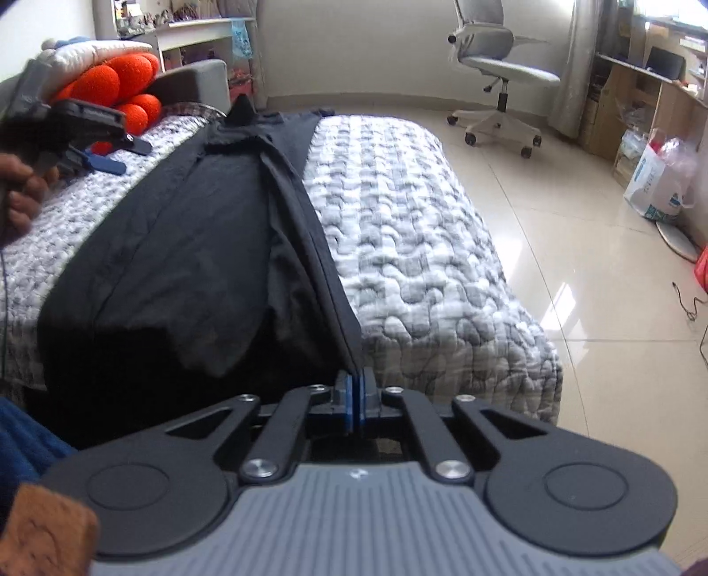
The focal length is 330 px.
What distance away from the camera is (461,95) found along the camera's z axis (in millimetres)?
1888

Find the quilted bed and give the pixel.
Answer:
(421,231)

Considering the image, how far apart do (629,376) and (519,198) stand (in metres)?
0.804

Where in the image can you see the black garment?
[186,248]

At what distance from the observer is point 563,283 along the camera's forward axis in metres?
0.793

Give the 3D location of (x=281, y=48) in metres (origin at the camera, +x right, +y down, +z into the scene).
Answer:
(-0.527, -1.739, 1.811)

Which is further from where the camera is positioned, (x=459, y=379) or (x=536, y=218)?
(x=536, y=218)

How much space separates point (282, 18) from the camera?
5.392ft

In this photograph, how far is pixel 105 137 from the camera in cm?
21.7

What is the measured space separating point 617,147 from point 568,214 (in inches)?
45.61

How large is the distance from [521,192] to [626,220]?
0.529 metres

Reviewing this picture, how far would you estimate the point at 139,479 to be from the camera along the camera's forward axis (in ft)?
0.146

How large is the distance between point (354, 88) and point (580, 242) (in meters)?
1.832

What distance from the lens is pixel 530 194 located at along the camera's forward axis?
1159mm

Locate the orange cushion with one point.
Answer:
[124, 94]

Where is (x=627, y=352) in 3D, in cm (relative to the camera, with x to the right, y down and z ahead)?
(68.6, 14.8, 61.0)

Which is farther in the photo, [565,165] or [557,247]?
[565,165]

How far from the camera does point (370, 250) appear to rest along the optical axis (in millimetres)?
259

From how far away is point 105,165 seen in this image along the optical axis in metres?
0.271

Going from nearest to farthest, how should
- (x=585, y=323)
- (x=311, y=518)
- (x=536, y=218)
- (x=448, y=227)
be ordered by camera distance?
(x=311, y=518)
(x=448, y=227)
(x=585, y=323)
(x=536, y=218)
